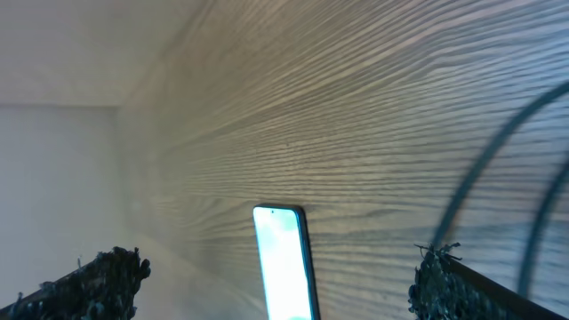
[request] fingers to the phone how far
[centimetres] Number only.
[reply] 18.5
